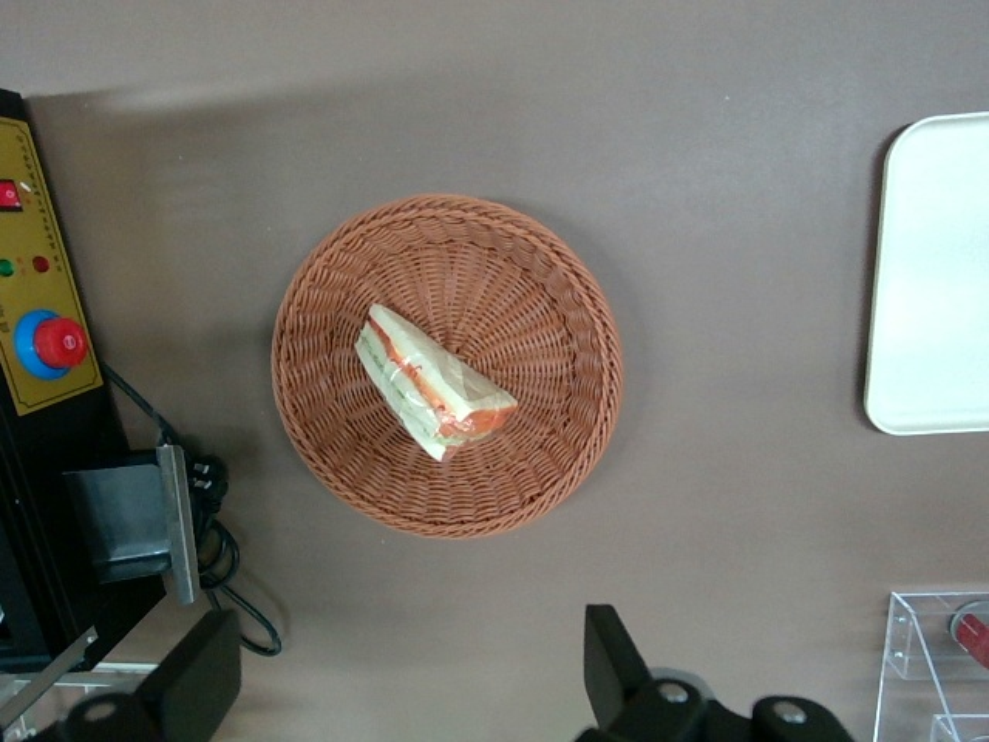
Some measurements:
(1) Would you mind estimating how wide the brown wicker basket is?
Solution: 11.4 inches
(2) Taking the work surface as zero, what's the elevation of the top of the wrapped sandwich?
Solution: 5.0 inches
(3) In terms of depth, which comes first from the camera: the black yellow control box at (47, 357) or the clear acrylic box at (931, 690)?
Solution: the black yellow control box
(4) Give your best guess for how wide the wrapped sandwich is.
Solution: 2.6 inches
